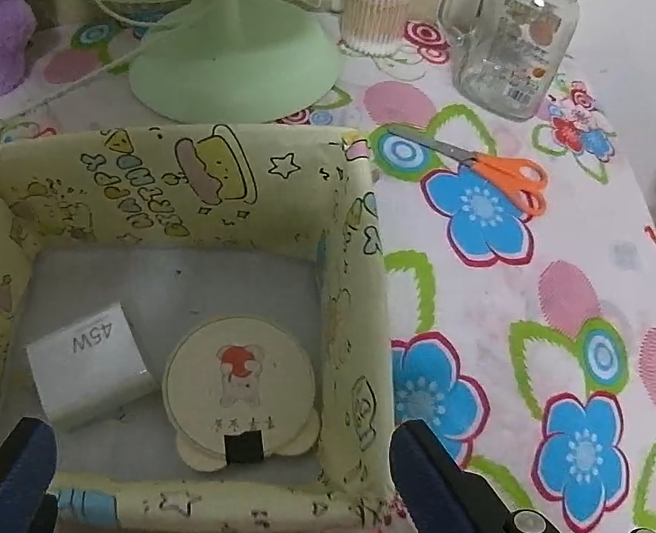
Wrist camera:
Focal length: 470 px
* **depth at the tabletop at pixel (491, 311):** 0.271 metres
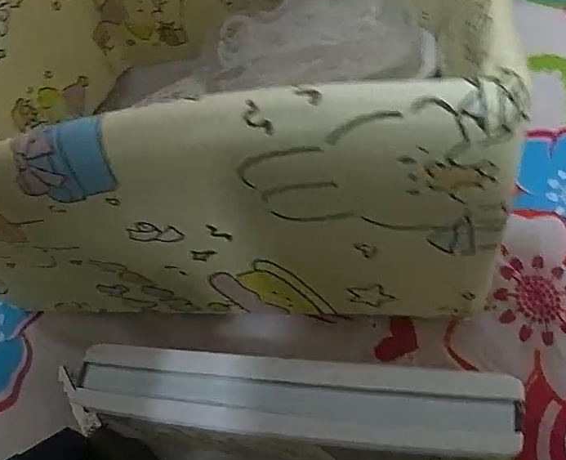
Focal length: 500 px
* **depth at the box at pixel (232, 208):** 0.116 metres
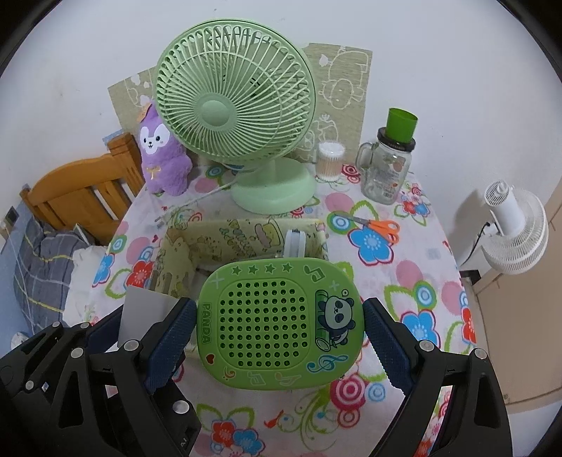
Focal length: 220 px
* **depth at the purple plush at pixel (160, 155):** 0.373 metres
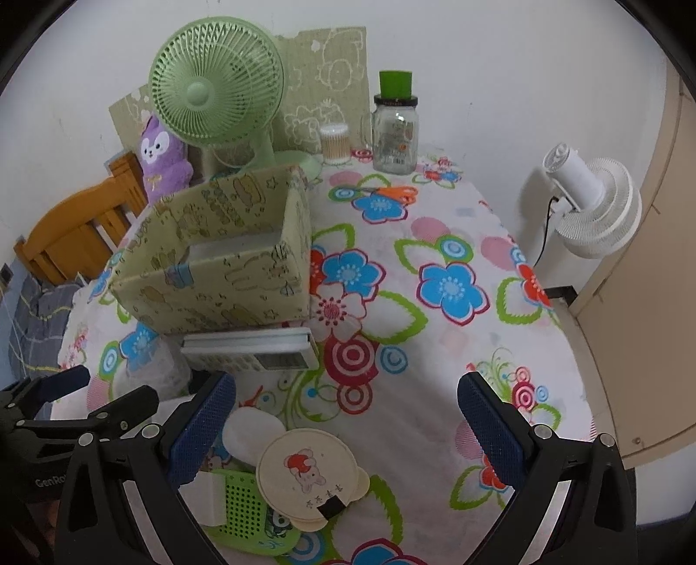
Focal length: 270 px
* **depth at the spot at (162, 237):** 0.277 metres
